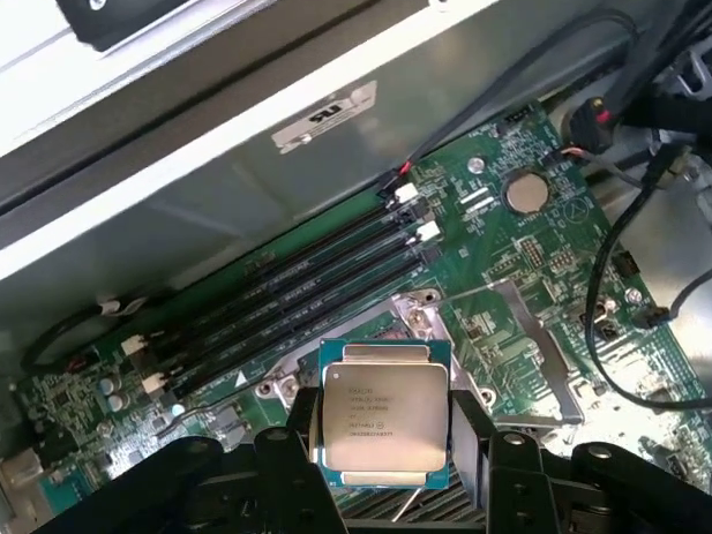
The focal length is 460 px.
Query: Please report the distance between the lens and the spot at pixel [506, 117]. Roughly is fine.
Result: It's 9 in away.
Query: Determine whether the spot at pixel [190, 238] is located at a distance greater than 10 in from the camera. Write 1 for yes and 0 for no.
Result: 0
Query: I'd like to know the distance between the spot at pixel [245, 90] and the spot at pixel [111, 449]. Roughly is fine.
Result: Roughly 9 in in a straight line.
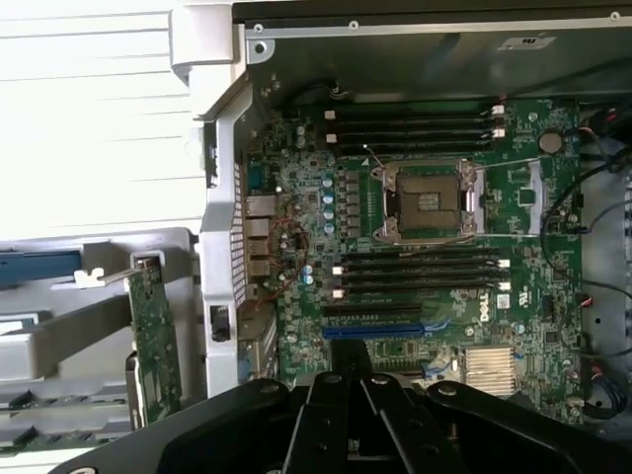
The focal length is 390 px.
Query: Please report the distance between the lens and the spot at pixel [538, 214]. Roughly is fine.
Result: It's 14 in away.
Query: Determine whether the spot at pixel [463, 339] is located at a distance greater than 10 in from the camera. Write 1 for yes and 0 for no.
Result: 1
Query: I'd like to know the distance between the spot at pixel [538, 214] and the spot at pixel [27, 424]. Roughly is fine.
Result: Roughly 21 in in a straight line.
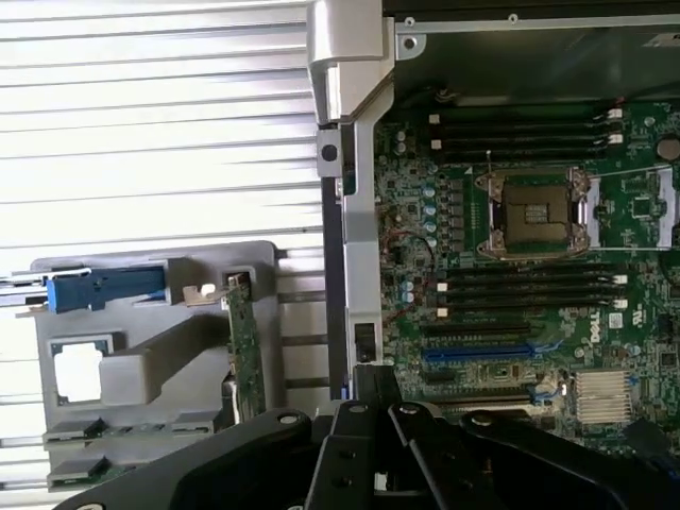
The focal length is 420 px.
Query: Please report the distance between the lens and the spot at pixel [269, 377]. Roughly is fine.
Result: It's 15 in away.
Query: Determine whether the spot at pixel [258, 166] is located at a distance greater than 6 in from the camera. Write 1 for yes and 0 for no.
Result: 1
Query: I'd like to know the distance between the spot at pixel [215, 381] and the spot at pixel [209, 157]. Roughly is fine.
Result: Roughly 8 in in a straight line.
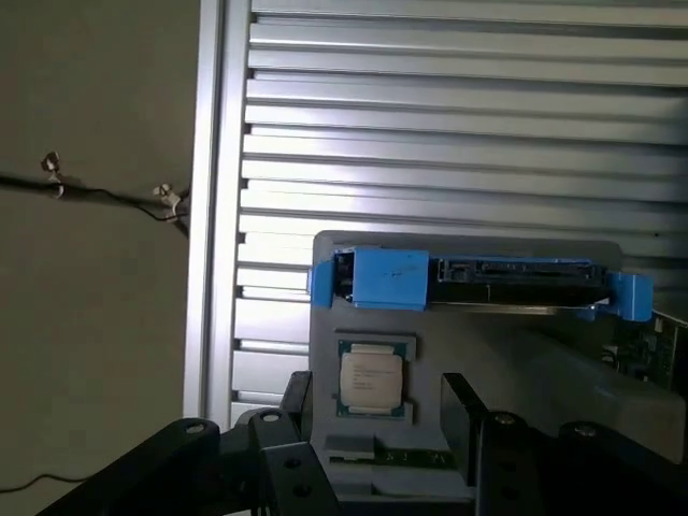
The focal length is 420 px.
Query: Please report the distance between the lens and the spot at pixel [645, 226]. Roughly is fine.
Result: It's 12 in away.
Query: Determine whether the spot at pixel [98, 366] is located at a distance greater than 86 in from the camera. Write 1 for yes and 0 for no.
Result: 0
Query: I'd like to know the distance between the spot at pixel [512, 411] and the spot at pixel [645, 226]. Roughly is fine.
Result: Roughly 6 in in a straight line.
